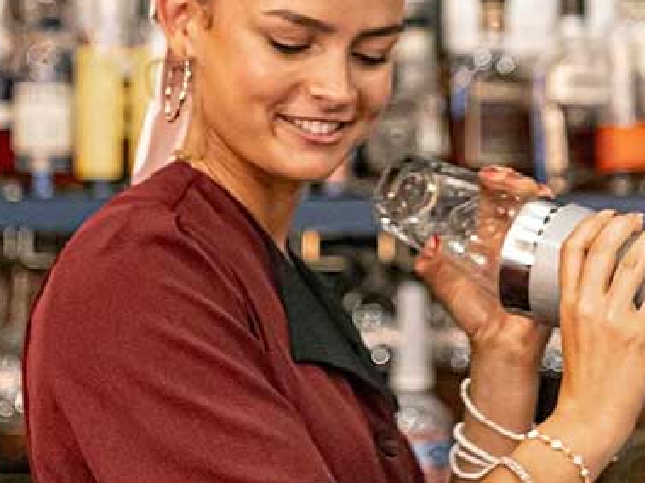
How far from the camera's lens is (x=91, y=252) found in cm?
145

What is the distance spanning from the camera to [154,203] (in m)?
1.49

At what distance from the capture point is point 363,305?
3.27 meters

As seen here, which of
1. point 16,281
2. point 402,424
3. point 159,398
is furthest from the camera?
point 16,281

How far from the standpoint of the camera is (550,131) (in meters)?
3.01

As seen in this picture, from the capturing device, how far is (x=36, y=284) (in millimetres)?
3634

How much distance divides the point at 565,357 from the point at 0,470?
82.1 inches

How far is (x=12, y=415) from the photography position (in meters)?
3.38

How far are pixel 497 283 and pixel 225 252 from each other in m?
0.22

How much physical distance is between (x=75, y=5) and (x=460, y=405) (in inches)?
30.7

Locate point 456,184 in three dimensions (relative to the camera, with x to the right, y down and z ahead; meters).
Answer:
(0.10, -0.04, 1.77)

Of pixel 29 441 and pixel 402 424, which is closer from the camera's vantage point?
pixel 29 441

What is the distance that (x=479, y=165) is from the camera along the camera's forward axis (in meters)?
3.04

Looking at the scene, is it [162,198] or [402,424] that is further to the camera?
[402,424]

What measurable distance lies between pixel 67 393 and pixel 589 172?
5.43 feet

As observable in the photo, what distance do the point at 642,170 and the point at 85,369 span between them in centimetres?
163

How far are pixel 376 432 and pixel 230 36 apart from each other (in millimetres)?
284

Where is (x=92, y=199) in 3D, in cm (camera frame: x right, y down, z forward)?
(-30, -5, 312)

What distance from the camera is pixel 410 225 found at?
1.82 m

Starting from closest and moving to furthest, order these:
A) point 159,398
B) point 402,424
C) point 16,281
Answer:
point 159,398
point 402,424
point 16,281

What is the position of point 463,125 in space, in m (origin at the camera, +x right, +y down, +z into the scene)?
(0.18, -0.15, 3.06)

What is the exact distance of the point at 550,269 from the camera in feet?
5.06
